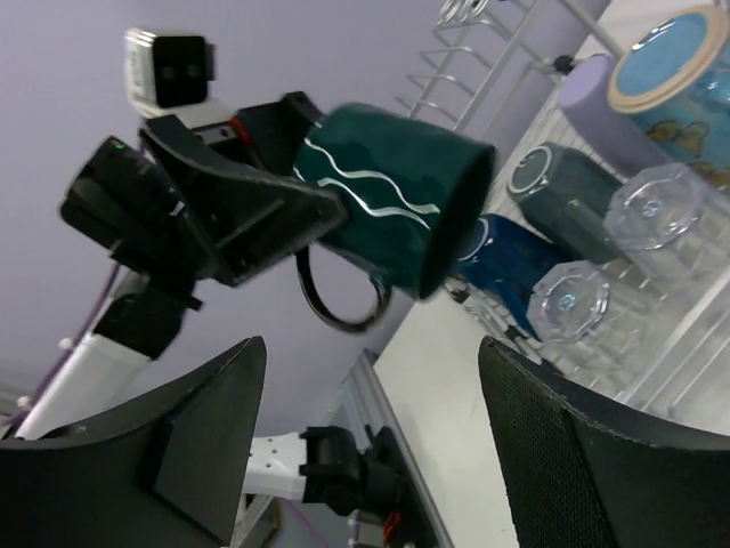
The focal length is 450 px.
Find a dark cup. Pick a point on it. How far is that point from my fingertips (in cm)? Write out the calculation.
Where the fingertips would meet: at (369, 335), depth ~ 14.9 cm
Dark cup: at (570, 194), depth ~ 37.3 cm
Ahead = object depth - fingertip depth = 37.3 - 14.9 = 22.4 cm
Right of the fingertips ~ 16.6 cm
Down from the fingertips ~ -9.0 cm
Straight-line distance = sqrt(ahead**2 + right**2 + down**2) = sqrt(22.4**2 + 16.6**2 + (-9.0)**2) = 29.3 cm
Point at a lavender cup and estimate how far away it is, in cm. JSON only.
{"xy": [593, 103], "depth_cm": 38.3}
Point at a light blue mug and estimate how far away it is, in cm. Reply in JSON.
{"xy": [673, 69], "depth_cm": 29.9}
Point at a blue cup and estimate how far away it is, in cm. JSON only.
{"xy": [513, 267], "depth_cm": 40.8}
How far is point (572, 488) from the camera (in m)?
0.080
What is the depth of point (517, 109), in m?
0.717
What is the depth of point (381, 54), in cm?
65.8
